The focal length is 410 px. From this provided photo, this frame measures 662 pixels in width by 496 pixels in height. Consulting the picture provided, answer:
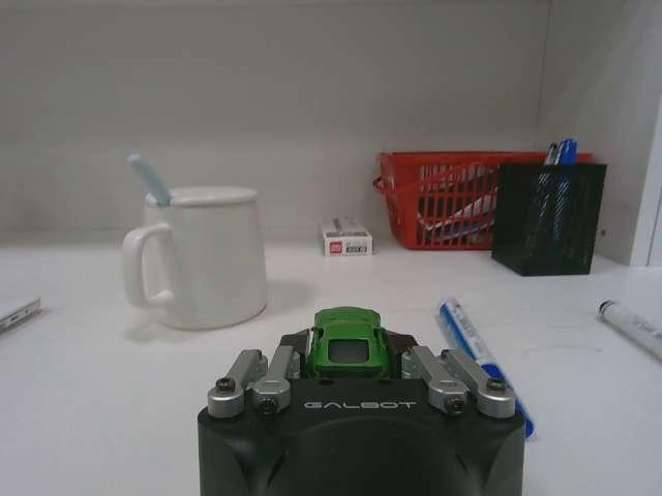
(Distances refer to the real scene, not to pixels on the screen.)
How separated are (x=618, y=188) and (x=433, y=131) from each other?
0.262 meters

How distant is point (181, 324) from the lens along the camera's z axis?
11.47 inches

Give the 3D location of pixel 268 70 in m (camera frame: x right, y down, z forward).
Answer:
(-0.086, -0.268, 0.599)

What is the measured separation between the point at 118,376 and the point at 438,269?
0.315 meters

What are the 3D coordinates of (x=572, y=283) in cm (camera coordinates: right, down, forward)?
(23.4, 3.1, 38.2)

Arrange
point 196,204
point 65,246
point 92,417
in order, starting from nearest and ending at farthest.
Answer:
point 92,417 → point 196,204 → point 65,246

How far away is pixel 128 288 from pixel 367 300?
186 millimetres

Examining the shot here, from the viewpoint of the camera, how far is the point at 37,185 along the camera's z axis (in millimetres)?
648

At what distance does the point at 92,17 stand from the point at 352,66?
38.3cm

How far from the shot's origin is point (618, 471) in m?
0.164

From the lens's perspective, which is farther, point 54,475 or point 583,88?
point 583,88

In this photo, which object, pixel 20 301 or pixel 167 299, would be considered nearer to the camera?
pixel 167 299

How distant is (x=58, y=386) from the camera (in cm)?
22.5

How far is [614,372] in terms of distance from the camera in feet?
0.766

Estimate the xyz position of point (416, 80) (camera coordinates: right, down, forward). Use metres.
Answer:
(0.134, -0.256, 0.602)

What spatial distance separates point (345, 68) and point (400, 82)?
84mm

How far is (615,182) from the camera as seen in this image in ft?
1.470

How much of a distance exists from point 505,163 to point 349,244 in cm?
19.1

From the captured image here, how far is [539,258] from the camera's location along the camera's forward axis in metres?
0.398

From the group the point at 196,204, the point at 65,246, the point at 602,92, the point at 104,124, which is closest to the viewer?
the point at 196,204

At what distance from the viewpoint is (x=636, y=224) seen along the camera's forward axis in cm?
41.9

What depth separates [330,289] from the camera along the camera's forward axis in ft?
1.230

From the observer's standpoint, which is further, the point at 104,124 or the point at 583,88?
the point at 104,124
